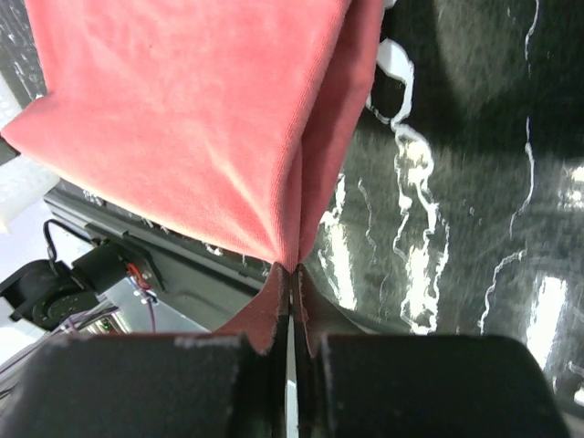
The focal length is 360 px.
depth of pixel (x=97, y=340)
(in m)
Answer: Roughly 0.034 m.
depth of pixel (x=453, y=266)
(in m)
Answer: Roughly 0.190 m.
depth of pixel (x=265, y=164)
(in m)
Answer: Roughly 0.152 m.
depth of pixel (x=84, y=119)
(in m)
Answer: Roughly 0.230 m.
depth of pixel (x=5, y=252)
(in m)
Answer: Roughly 0.700 m.
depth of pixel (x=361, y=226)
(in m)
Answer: Roughly 0.217 m.
